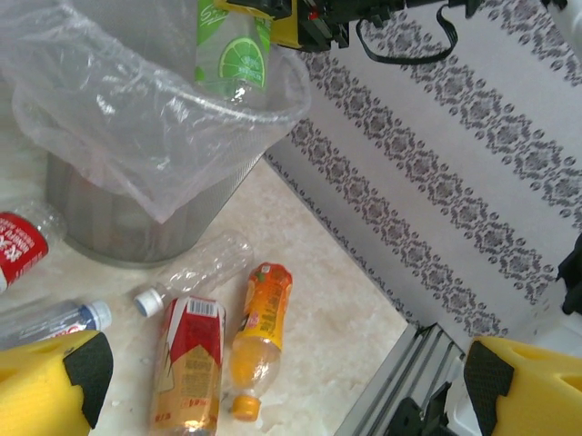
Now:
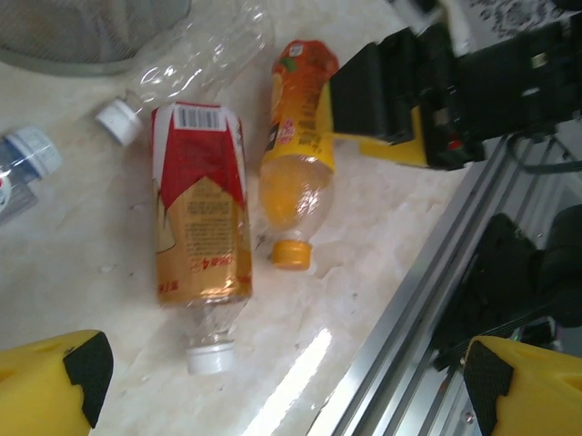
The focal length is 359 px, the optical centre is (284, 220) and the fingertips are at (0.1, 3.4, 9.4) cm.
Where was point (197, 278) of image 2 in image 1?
[184, 412]
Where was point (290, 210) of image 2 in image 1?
[249, 374]
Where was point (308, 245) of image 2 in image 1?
[258, 401]
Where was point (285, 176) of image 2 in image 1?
[249, 350]
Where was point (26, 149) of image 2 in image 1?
[95, 314]
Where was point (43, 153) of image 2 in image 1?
[103, 317]
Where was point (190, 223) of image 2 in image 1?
[186, 374]
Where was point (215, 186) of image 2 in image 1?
[205, 352]
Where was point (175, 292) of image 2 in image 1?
[168, 420]
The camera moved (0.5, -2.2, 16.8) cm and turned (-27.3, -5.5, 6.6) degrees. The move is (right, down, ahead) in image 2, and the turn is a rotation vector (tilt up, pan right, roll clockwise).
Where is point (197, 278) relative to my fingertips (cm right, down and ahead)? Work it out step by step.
In image 1: (184, 412)
Lens distortion: small
Without the rotation = (184, 412) rotated by (27.3, 5.5, -6.6) degrees = (241, 231)
Parallax in y = 231 - 278 = -47 px
Pixels from centre = 231 - 220 = 11 px
Depth = (focal length · move down - pixels from centre · move ahead) / parallax = (359 · (-2.2) - 11 · 16.8) / (-47) = (-789.8 - 184.8) / (-47) = -974.6 / (-47) = 20.7 cm
Right of the camera = (x - centre x) · depth / focal length = (197 - 284) · 20.7 / 359 = -5.0 cm
Down from the camera = (y - centre y) · depth / focal length = (278 - 220) · 20.7 / 359 = 3.3 cm
Offset = (right, down, depth) - fingertips = (-5.0, 3.3, 20.7) - (0.1, 3.4, 9.4) = (-5.1, -0.1, 11.3) cm
Between the fingers? no
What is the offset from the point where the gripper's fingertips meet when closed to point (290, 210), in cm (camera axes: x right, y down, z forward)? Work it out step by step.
In image 1: (249, 374)
Lens distortion: small, but there's too little parallax to triangulate reliably
Estimated depth ≈ 27.7 cm
Right of the camera = (x - centre x) · depth / focal length = (290 - 284) · 27.7 / 359 = 0.5 cm
Down from the camera = (y - centre y) · depth / focal length = (210 - 220) · 27.7 / 359 = -0.8 cm
Offset = (right, down, depth) - fingertips = (0.5, -0.8, 27.7) - (0.1, 3.4, 9.4) = (0.4, -4.2, 18.3) cm
Between the fingers? no
